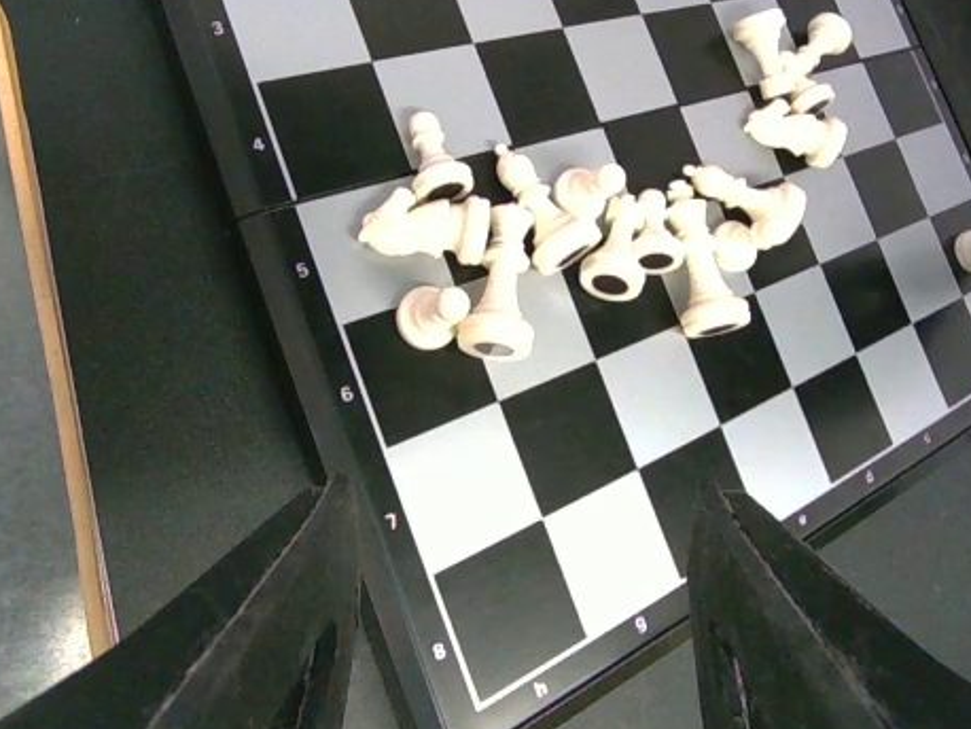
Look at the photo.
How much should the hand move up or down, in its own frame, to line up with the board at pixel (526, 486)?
2.9 in down.
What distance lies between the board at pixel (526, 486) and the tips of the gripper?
4.7 in.
